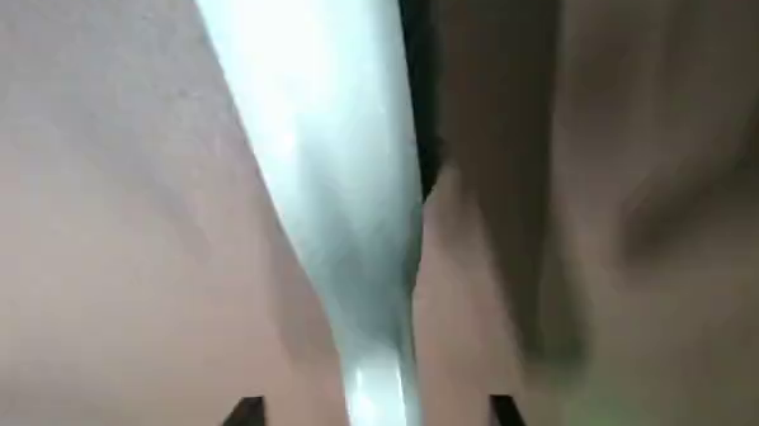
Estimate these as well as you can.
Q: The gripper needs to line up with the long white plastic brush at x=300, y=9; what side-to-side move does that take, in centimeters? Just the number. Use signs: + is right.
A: -1.0
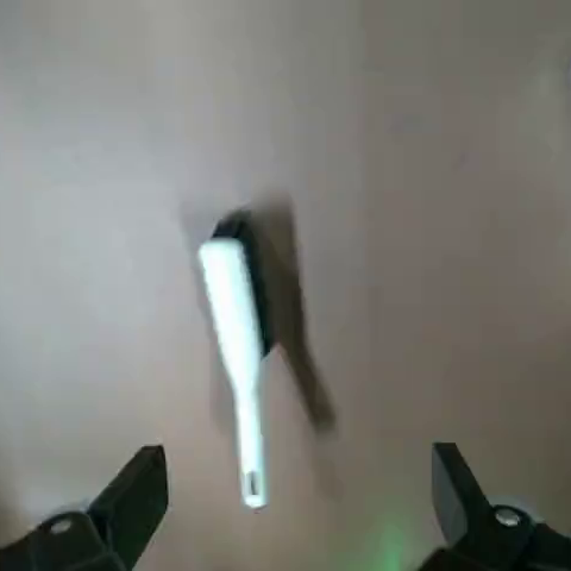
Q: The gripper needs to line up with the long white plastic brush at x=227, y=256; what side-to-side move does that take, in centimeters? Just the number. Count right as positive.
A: -8.3
